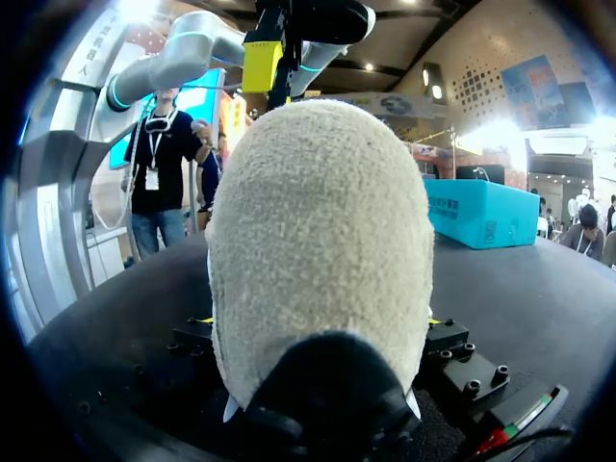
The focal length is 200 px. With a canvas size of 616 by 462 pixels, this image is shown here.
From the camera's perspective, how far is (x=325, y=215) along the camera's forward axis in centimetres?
4.5

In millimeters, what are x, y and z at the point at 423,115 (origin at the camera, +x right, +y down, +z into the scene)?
(3052, -3647, 4766)

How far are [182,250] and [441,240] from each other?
1.795 feet

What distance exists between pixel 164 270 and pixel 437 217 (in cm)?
60.1

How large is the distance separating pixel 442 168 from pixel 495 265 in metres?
6.038

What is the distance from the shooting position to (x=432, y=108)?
4.496 metres

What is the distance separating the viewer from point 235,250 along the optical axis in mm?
48

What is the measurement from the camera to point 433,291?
19.9cm

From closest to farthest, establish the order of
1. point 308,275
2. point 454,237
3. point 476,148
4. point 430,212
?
point 308,275
point 454,237
point 430,212
point 476,148

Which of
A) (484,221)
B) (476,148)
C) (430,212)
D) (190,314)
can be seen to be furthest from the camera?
(476,148)

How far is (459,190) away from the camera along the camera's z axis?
37.1 cm

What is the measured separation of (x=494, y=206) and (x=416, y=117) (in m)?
6.434

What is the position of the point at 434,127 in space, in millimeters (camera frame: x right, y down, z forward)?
(3402, -3299, 4779)

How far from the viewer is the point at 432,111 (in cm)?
453.6

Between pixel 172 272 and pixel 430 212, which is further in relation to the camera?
pixel 430 212

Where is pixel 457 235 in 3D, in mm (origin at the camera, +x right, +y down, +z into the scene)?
(308, -3, 386)

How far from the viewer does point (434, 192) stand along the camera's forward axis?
1.573 ft

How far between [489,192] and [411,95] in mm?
6637

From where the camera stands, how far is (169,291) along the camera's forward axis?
183mm

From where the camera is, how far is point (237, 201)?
4.9 centimetres

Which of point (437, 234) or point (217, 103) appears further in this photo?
point (217, 103)
